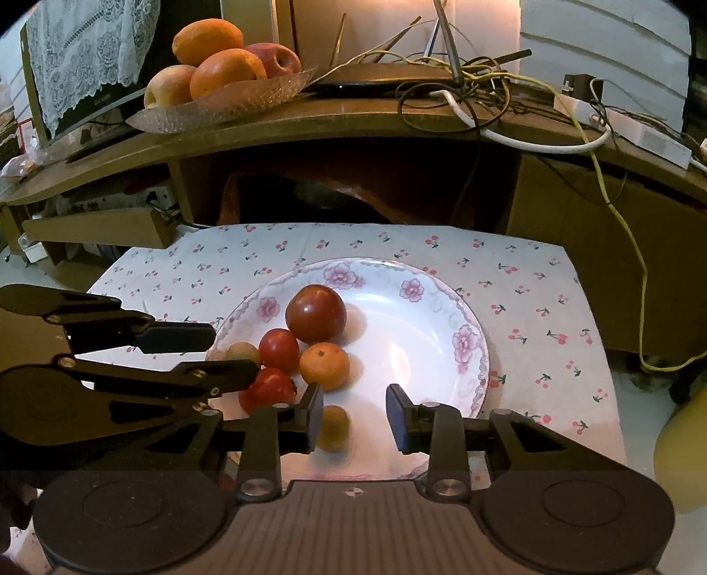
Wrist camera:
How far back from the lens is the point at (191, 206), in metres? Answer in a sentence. The distance from the camera to the point at (191, 206) is 0.385 metres.
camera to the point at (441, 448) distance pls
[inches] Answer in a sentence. From the lens, the point at (441, 448) is about 2.8 inches away.
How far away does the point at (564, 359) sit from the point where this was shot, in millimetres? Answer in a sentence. The depth of the point at (564, 359) is 207 millimetres.
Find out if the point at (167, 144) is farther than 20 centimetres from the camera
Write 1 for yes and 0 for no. 1
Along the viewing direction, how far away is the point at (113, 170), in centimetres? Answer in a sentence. The depth of the point at (113, 170) is 30.8 centimetres.
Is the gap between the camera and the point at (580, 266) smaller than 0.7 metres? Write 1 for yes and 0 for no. 1
